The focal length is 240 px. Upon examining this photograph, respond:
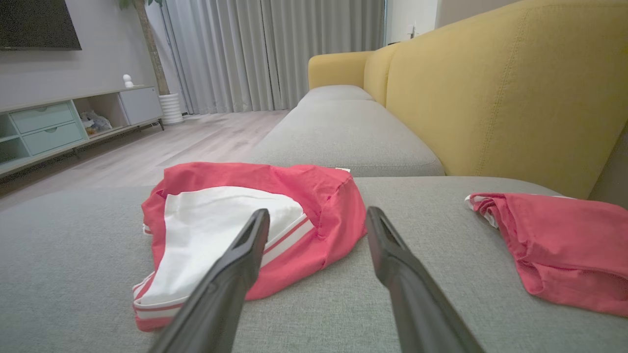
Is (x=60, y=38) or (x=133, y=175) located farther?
(x=60, y=38)

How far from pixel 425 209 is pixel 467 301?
150mm

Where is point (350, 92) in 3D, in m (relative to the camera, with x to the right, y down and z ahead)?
(0.279, -0.812, 1.896)

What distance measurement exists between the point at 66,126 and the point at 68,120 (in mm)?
49

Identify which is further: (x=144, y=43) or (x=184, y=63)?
(x=184, y=63)

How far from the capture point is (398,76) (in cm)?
118.8

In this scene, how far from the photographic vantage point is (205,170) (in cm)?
26.9

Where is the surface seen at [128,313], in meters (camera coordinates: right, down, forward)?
(-0.164, 0.103, 0.208)

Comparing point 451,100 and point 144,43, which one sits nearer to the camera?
point 451,100

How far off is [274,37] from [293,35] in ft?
0.82

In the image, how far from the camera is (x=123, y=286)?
9.20 inches

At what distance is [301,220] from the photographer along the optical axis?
0.25 metres

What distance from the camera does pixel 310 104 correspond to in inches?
54.66

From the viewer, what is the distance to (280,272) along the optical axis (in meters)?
0.22

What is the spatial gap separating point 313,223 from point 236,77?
374.8cm

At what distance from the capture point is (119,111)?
7.353 ft

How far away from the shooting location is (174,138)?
7.856ft

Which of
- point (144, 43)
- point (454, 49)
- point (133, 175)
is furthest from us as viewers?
point (144, 43)

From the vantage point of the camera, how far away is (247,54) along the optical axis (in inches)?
128.54

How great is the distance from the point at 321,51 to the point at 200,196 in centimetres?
353.7

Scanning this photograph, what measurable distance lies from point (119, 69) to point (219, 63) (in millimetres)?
1228

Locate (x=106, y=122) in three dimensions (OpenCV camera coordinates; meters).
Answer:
(-1.963, -0.696, 2.216)

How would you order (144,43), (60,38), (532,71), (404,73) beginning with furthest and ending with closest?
1. (144,43)
2. (60,38)
3. (404,73)
4. (532,71)
